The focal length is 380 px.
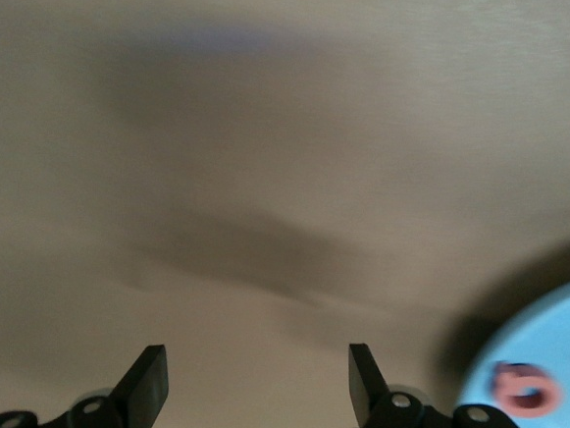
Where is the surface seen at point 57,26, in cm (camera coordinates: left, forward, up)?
(9.8, 16.2, 8.0)

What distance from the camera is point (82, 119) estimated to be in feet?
0.582

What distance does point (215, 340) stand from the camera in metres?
0.224

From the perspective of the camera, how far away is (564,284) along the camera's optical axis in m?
0.182

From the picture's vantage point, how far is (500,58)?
147 millimetres

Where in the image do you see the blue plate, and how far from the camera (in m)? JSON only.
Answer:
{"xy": [566, 342], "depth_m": 0.191}

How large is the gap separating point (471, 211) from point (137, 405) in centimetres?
15.6

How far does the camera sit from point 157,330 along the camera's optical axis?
0.226 m

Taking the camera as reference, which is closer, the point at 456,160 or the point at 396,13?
the point at 396,13

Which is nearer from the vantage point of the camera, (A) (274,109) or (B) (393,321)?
(A) (274,109)

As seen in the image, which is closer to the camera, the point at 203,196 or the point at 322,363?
the point at 203,196

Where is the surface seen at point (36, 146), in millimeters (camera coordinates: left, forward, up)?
(123, 186, 33)

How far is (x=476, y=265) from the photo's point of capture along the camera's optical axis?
0.184 metres

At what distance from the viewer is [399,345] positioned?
0.687 feet

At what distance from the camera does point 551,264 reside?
17.9 cm

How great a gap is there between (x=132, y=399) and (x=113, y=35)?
14.3 cm

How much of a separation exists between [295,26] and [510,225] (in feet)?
0.425

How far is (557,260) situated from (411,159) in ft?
0.285
